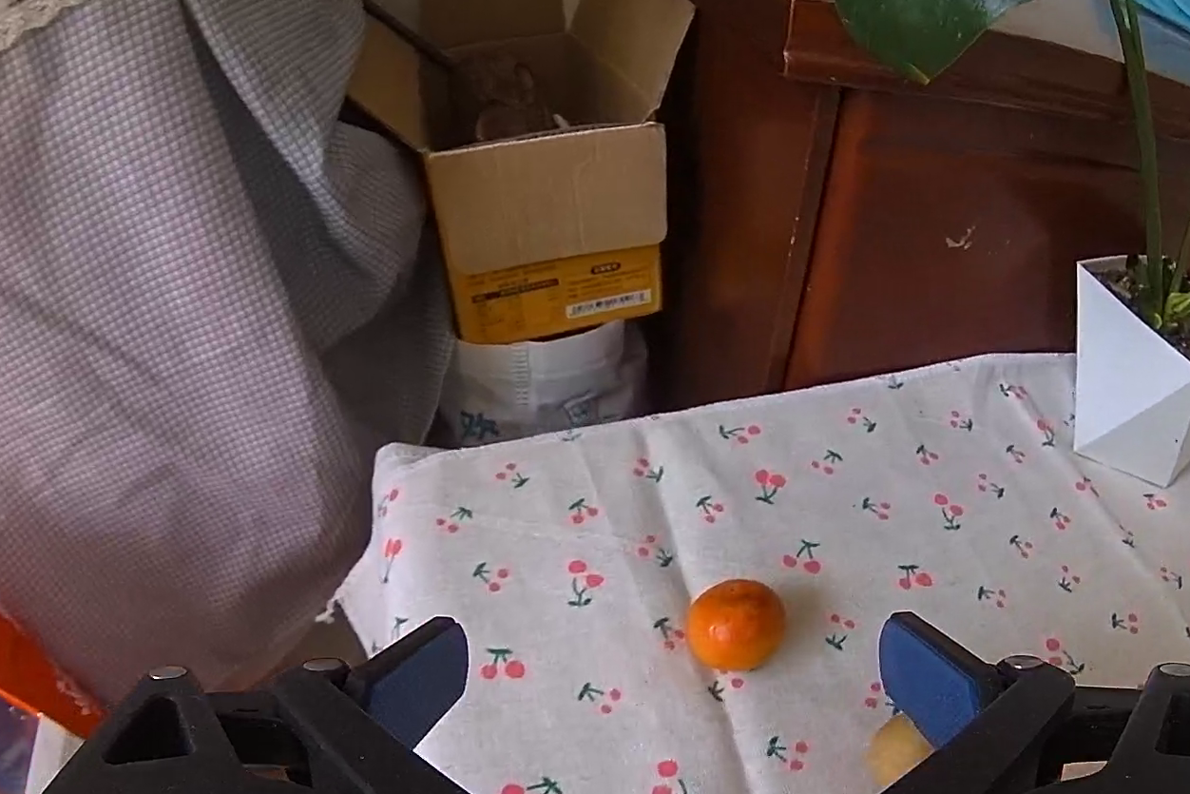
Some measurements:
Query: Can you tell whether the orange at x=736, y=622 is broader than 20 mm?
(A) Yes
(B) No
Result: A
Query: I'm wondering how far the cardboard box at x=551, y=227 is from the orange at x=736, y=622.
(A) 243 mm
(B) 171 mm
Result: A
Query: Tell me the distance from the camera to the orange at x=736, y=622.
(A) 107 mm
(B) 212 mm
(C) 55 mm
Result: B
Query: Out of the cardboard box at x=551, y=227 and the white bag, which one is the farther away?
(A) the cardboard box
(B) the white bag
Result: B
